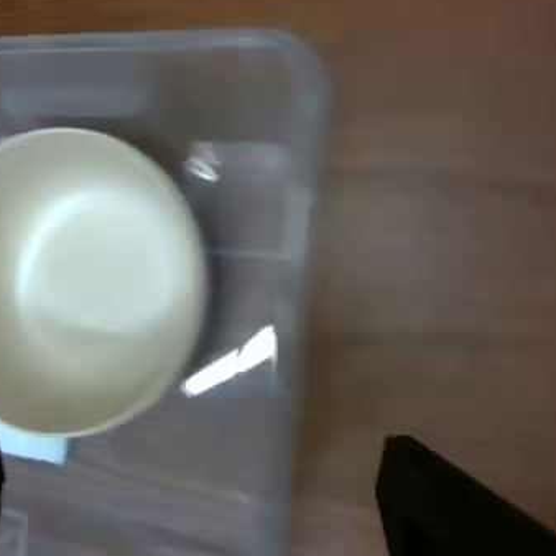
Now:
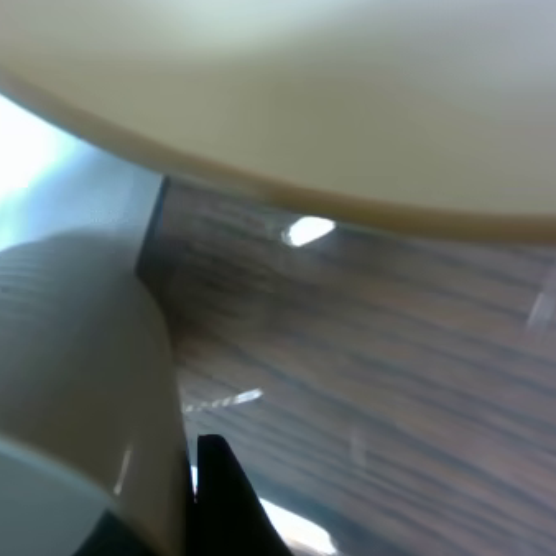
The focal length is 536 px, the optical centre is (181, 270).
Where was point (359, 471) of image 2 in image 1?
[168, 508]
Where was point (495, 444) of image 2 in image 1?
[208, 483]
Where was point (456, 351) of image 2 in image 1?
[185, 451]
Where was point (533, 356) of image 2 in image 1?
[208, 447]
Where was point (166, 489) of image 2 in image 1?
on the gripper
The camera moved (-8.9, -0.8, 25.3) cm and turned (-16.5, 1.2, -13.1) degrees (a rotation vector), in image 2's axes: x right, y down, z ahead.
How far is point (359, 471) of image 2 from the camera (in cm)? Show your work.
Match in image 1: (168, 508)
Lens distortion: small
Corrected for the turn = (168, 508) rotated by (16.5, -1.2, 13.1) degrees = (125, 332)
Shift in x = 125 − 359 = -234 px
Pixels from centre = 125 − 181 = -56 px
Depth = (focal length × move right − pixels from centre × move ahead) ÷ shift = (536 × (-8.9) − (-56) × 25.3) ÷ (-234) = (-4770.4 − (-1416.8)) ÷ (-234) = -3353.6 ÷ (-234) = 14.3 cm
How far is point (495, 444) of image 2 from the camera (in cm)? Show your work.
Match in image 1: (208, 483)
Lens distortion: small
Corrected for the turn = (208, 483) rotated by (16.5, -1.2, 13.1) degrees = (167, 319)
Shift in x = 167 − 495 = -328 px
Pixels from centre = 167 − 181 = -14 px
Depth = (focal length × move right − pixels from centre × move ahead) ÷ shift = (536 × (-8.9) − (-14) × 25.3) ÷ (-328) = (-4770.4 − (-354.2)) ÷ (-328) = -4416.2 ÷ (-328) = 13.5 cm
